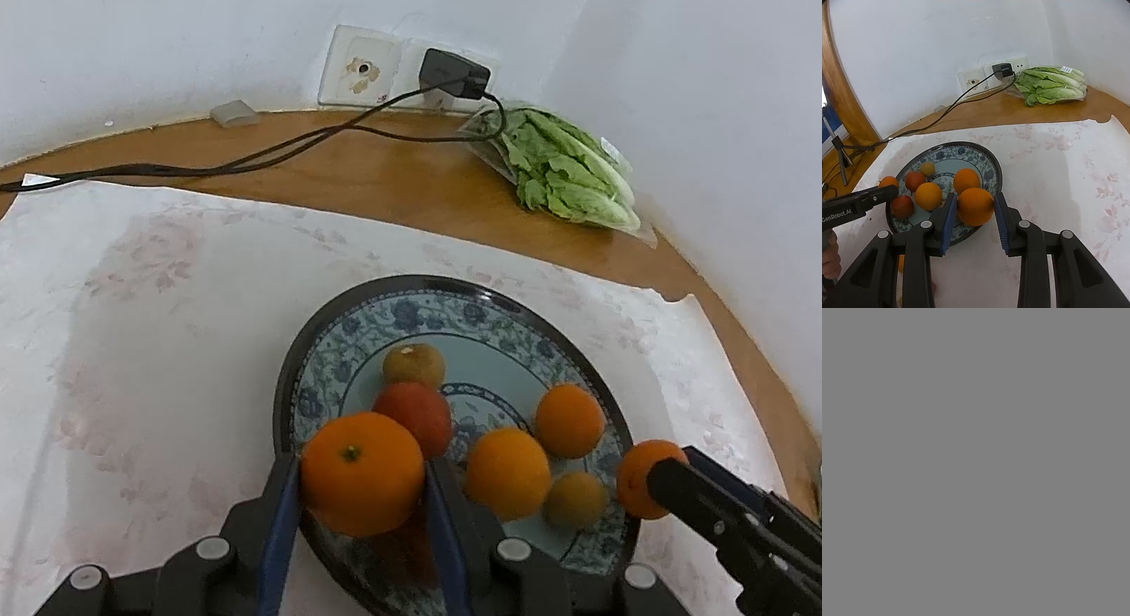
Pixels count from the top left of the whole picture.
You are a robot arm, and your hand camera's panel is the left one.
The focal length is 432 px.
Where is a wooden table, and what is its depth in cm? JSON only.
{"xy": [376, 181], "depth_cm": 31.3}
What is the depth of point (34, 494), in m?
0.116
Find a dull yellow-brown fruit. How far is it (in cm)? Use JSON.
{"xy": [413, 364], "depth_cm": 16.8}
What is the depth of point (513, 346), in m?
0.218
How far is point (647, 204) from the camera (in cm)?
50.3
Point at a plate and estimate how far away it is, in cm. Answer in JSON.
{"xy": [348, 328], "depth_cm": 18.8}
